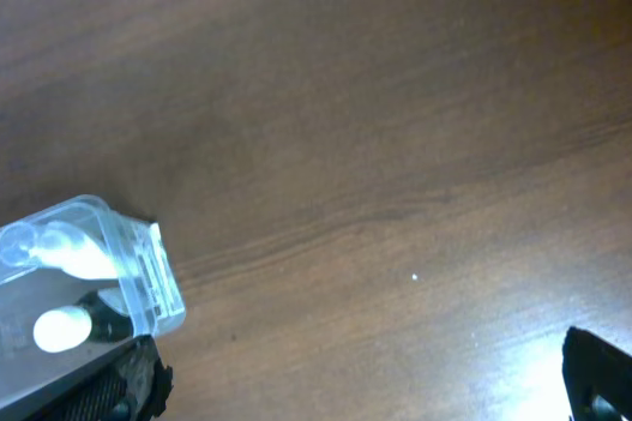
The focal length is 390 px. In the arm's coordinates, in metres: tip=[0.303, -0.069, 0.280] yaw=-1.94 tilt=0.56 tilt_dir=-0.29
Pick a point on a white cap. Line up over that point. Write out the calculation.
White cap: at (65, 324)
Going straight down, the gripper lands at: (360, 287)
Gap right in the image ~ -0.218 m
Gap up in the image ~ -0.025 m
Image right, in the arm's axes = (cos(yaw), sin(yaw)) = (cos(-1.94), sin(-1.94)) = (-0.361, -0.933)
Image up, in the arm's axes = (-sin(yaw), cos(yaw)) = (0.933, -0.361)
Move = gap right * image right + gap up * image up = -0.218 * (-0.361, -0.933) + (-0.025) * (0.933, -0.361) = (0.055, 0.212) m
Target = tip + move = (0.303, -0.069) + (0.055, 0.212) = (0.358, 0.143) m
Distance to move = sqrt(0.055**2 + 0.212**2) = 0.219 m
Lined up to begin with (within 0.02 m)? 0.219 >= 0.02, so no
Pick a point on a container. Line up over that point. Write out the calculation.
Container: at (76, 250)
Going straight down, the gripper lands at: (360, 287)
Gap right in the image ~ -0.225 m
Gap up in the image ~ 0.031 m
Image right, in the arm's axes = (cos(yaw), sin(yaw)) = (cos(-1.94), sin(-1.94)) = (-0.361, -0.933)
Image up, in the arm's axes = (-sin(yaw), cos(yaw)) = (0.933, -0.361)
Move = gap right * image right + gap up * image up = -0.225 * (-0.361, -0.933) + 0.031 * (0.933, -0.361) = (0.110, 0.199) m
Target = tip + move = (0.303, -0.069) + (0.110, 0.199) = (0.413, 0.130) m
Distance to move = sqrt(0.110**2 + 0.199**2) = 0.227 m
Lined up to begin with (within 0.02 m)? 0.227 >= 0.02, so no
